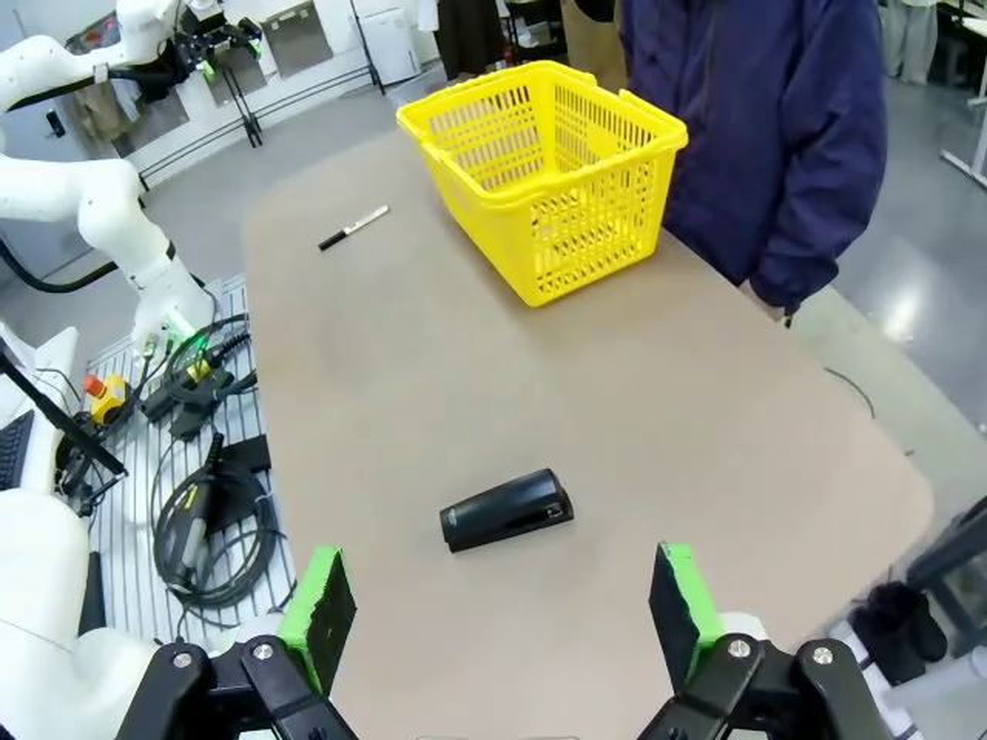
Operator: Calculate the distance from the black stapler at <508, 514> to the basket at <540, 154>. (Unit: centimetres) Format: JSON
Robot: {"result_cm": 61.6}
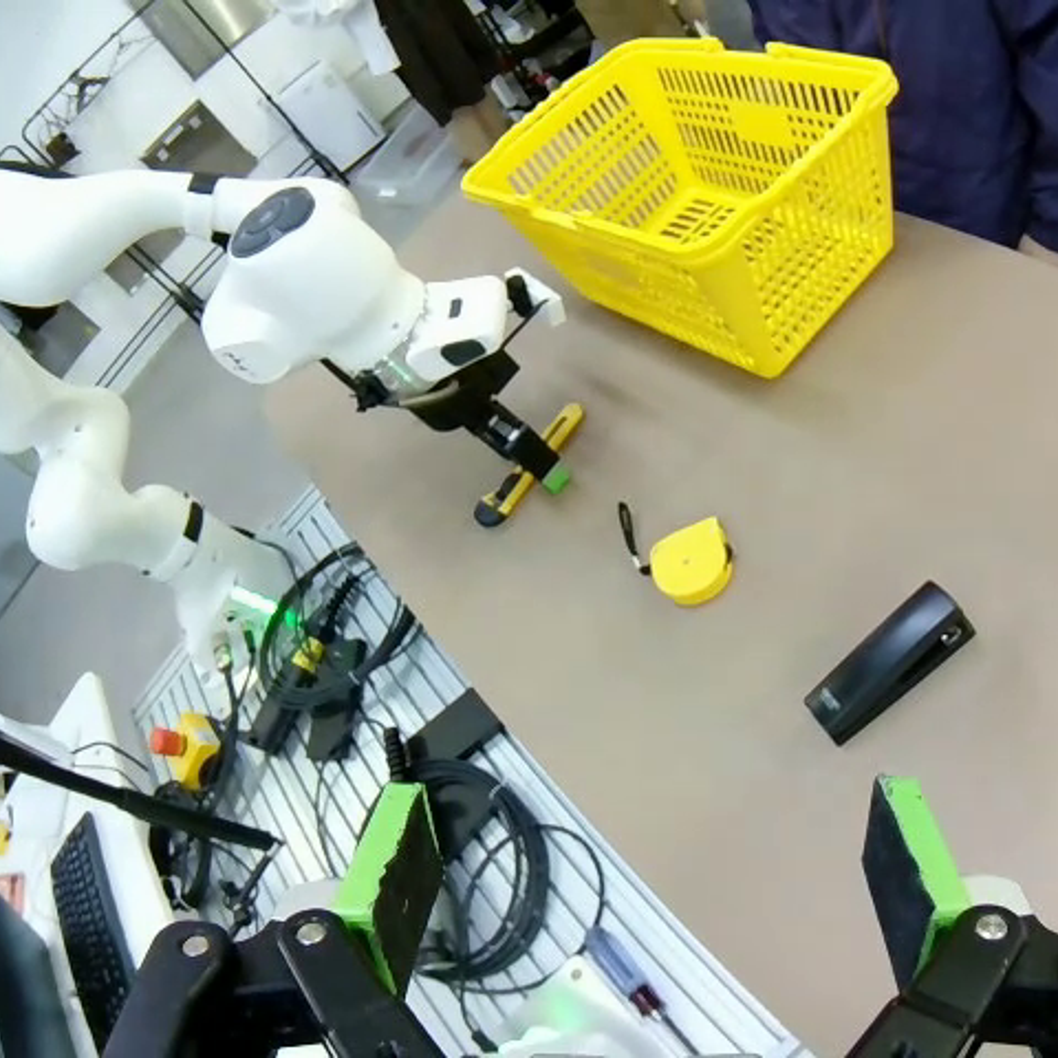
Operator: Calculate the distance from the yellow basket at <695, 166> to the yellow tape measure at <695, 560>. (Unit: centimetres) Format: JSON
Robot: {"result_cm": 48.5}
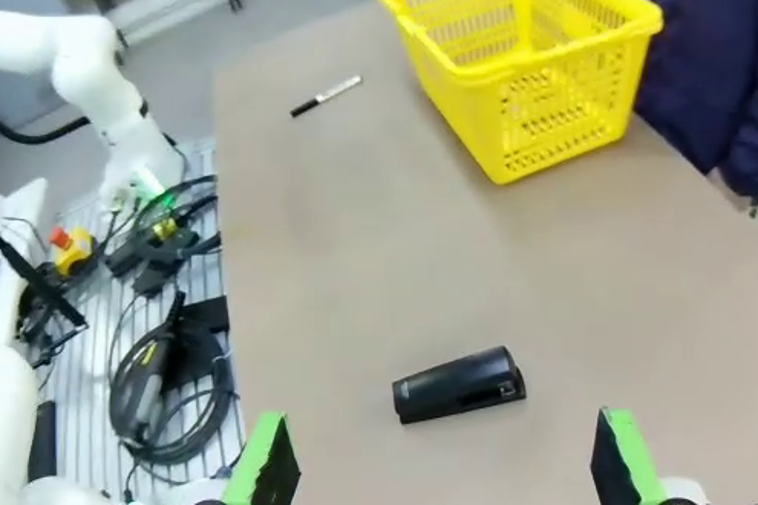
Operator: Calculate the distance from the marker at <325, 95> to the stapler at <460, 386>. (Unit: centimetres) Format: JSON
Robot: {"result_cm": 61.7}
